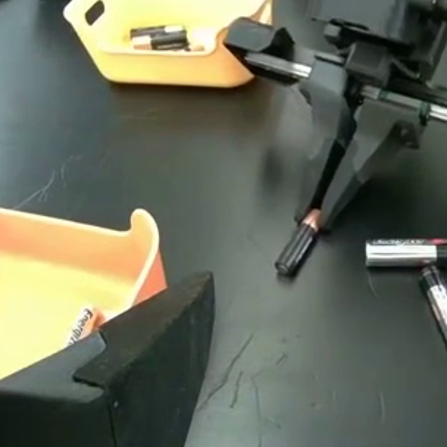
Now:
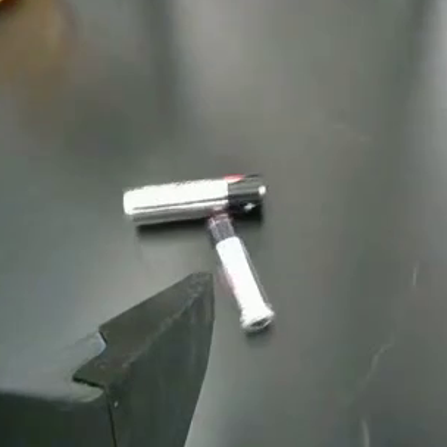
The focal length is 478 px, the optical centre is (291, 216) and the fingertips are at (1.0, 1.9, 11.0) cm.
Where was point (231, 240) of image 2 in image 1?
[439, 286]
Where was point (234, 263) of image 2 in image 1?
[442, 303]
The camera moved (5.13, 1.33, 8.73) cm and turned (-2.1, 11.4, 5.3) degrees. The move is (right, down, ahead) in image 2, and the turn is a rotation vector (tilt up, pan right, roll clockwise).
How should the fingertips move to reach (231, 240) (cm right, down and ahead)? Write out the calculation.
Match in image 1: (439, 286)
Lens distortion: small
Corrected for the turn = (439, 286) rotated by (2.1, -11.4, -5.3) degrees = (344, 257)
Shift in x = 344 - 231 = 113 px
Pixels from centre = 344 - 291 = 53 px
Depth = (focal length * move right - pixels from centre * move ahead) / shift = (478 * 5.13 - 53 * 8.73) / 113 = (2452.14 - 462.69) / 113 = 1989.45 / 113 = 17.6 cm
Right of the camera = (x - centre x) * depth / focal length = (231 - 291) * 17.6 / 478 = -2.2 cm
Down from the camera = (y - centre y) * depth / focal length = (240 - 216) * 17.6 / 478 = 0.9 cm
From the fingertips = (right, down, depth) - fingertips = (-2.2, 0.9, 17.6) - (1.0, 1.9, 11.0) = (-3.2, -1.0, 6.6) cm
Between the fingers? no
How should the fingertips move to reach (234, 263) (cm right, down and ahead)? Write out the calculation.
Match in image 1: (442, 303)
Lens distortion: small
Corrected for the turn = (442, 303) rotated by (2.1, -11.4, -5.3) degrees = (348, 272)
Shift in x = 348 - 234 = 114 px
Pixels from centre = 348 - 291 = 57 px
Depth = (focal length * move right - pixels from centre * move ahead) / shift = (478 * 5.13 - 57 * 8.73) / 114 = (2452.14 - 497.61) / 114 = 1954.53 / 114 = 17.1 cm
Right of the camera = (x - centre x) * depth / focal length = (234 - 291) * 17.1 / 478 = -2.0 cm
Down from the camera = (y - centre y) * depth / focal length = (263 - 216) * 17.1 / 478 = 1.7 cm
From the fingertips = (right, down, depth) - fingertips = (-2.0, 1.7, 17.1) - (1.0, 1.9, 11.0) = (-3.0, -0.2, 6.1) cm
Between the fingers? no
